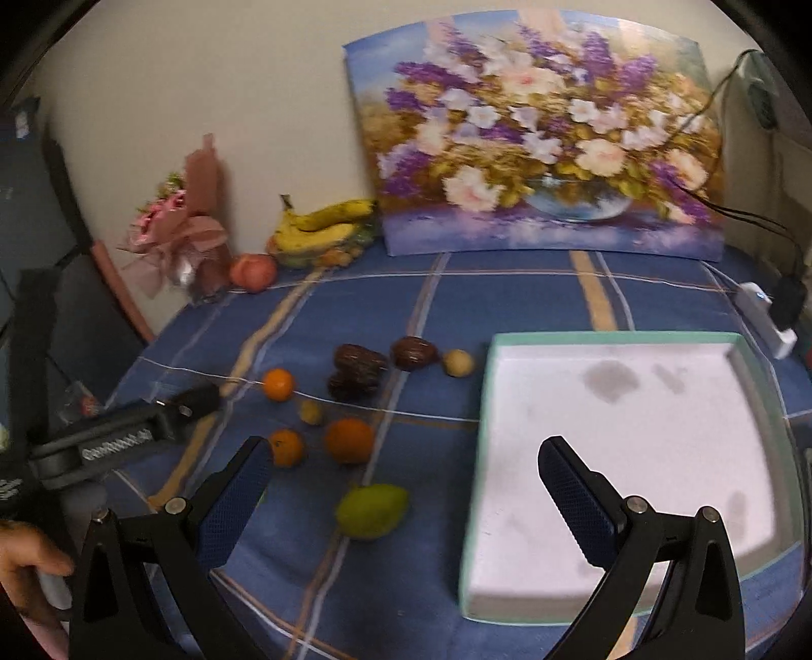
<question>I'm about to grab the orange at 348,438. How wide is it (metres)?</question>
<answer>Something like 0.039 m.</answer>
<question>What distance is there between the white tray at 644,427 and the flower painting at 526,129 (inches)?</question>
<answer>Estimated: 15.3 in.</answer>
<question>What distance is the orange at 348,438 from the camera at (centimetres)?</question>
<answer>23.1 cm, roughly.</answer>
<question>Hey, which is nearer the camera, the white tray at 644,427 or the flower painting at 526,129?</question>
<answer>Looks like the white tray.</answer>
